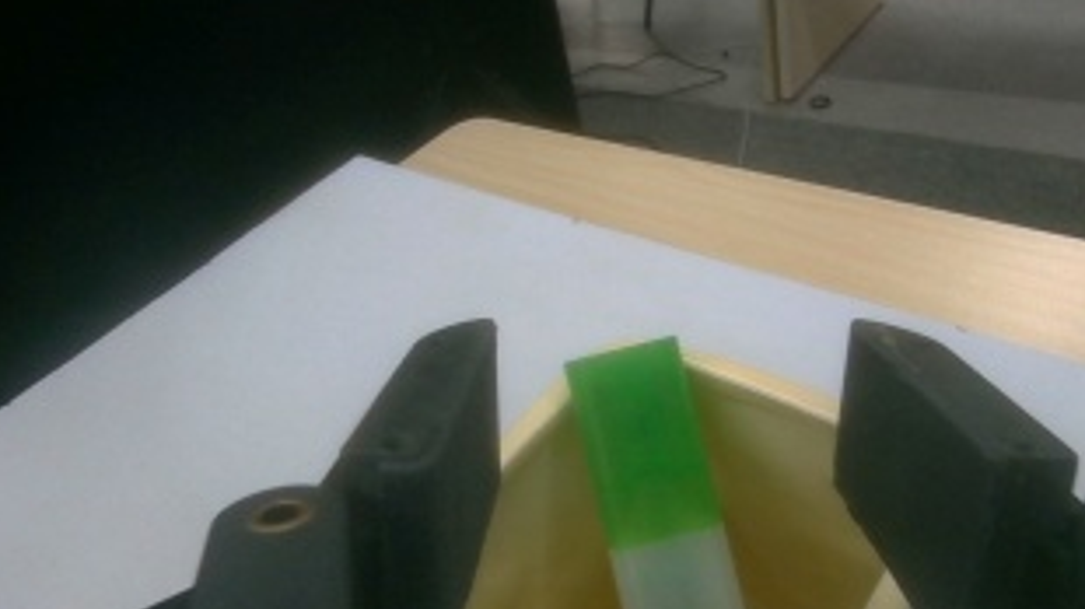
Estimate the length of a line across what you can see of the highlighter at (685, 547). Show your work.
Real size: about 2.3 cm
Opposite edges: (615, 565), (727, 537)
Size in pixels = sqrt((727 - 615)^2 + (565 - 537)^2) = 115 px
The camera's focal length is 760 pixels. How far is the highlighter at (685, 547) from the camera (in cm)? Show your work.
Distance = focal length * real size / size in pixels = 760 * 2.3 / 115 = 15.2 cm
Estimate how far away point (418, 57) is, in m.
1.150
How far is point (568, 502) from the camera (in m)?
0.174
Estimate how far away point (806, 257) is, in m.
0.380
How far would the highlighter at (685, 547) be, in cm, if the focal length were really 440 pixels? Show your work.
Distance = focal length * real size / size in pixels = 440 * 2.3 / 115 = 8.8 cm
